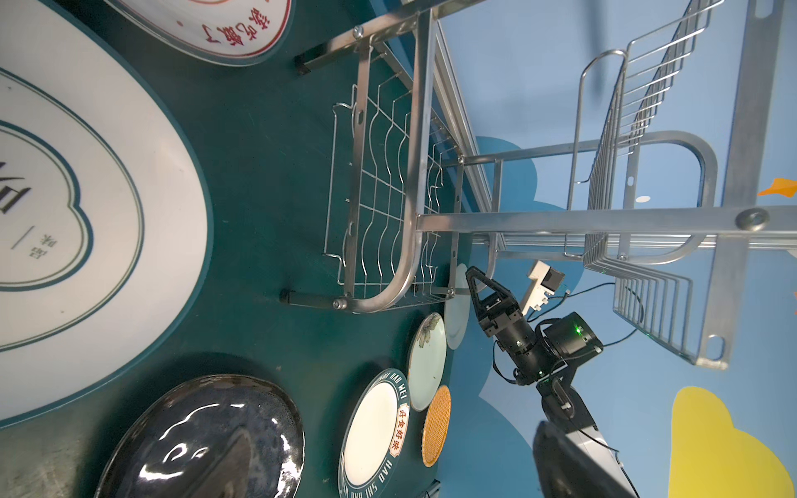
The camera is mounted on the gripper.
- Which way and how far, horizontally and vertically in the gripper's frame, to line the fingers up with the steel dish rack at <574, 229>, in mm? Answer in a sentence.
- Aligning the claw with the steel dish rack at <574, 229> in the gripper's own frame takes 125 mm right and 25 mm up.
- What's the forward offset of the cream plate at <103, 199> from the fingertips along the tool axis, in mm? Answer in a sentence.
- Only counting the approach direction, the cream plate at <103, 199> is forward of the fingertip plane by 105 mm.
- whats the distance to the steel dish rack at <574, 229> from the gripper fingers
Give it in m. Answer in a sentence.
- From the end effector fingertips to the steel dish rack at <574, 229> it is 0.176 m.
